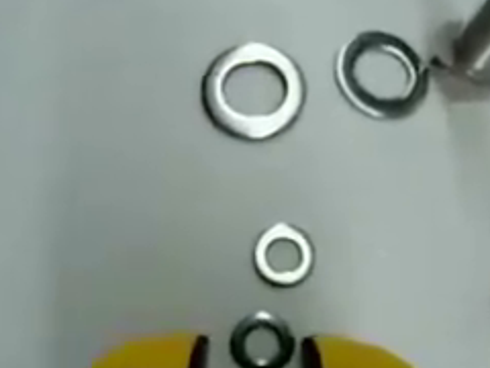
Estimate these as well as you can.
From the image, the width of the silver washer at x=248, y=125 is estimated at 3 centimeters.
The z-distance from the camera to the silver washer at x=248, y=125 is 14 centimeters.
